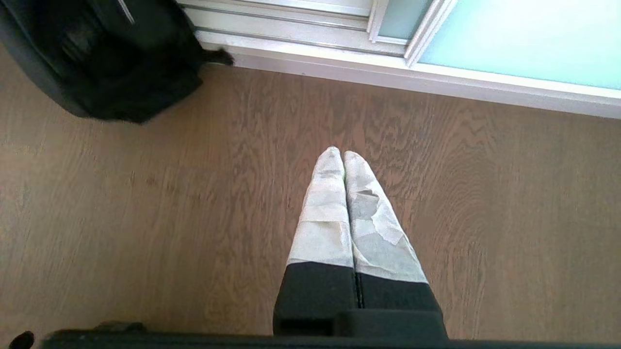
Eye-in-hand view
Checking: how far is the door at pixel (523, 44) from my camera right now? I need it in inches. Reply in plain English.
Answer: The door at pixel (523, 44) is at a depth of 17.7 inches.
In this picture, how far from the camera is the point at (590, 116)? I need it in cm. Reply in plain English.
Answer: The point at (590, 116) appears at a camera distance of 65.6 centimetres.
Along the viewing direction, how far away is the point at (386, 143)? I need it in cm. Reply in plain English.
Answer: The point at (386, 143) appears at a camera distance of 64.1 centimetres.
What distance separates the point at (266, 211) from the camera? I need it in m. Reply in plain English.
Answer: From where the picture was taken, the point at (266, 211) is about 0.625 metres away.
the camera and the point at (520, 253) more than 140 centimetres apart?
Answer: no
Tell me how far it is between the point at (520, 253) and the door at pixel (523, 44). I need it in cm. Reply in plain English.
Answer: Straight-line distance, the point at (520, 253) to the door at pixel (523, 44): 41.9 centimetres.
